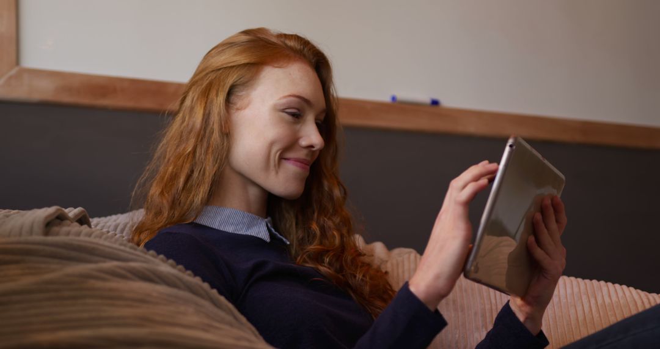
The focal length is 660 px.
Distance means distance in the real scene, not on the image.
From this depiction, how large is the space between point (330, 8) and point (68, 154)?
78 centimetres

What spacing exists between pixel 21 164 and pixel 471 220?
1.21 meters

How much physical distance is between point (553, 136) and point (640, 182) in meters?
0.35

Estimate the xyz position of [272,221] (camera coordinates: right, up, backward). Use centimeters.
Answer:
(-11, -9, -130)

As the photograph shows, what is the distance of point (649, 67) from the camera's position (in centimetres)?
210

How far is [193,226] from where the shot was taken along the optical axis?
1.12 m

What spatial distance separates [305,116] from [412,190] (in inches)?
29.8

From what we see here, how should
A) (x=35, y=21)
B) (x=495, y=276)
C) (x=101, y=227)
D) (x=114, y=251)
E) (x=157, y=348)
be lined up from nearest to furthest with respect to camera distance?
(x=157, y=348), (x=114, y=251), (x=495, y=276), (x=101, y=227), (x=35, y=21)

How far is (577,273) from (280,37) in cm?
124

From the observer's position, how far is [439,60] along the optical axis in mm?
1916

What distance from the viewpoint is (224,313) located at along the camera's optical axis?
0.69m

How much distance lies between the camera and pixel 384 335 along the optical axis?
777 mm

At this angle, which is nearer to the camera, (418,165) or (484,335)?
(484,335)

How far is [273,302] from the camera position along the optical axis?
961 millimetres

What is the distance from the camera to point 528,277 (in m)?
1.01

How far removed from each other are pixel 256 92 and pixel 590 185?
1.28 metres

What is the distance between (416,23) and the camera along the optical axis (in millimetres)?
1890

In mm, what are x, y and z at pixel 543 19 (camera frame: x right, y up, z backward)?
(652, 471, -2012)

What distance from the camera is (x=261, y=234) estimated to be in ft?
3.81

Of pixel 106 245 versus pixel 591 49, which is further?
pixel 591 49

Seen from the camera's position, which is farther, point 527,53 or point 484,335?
point 527,53

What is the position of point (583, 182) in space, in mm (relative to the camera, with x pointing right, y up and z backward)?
(779, -25, -2027)

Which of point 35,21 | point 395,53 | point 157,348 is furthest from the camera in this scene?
point 395,53
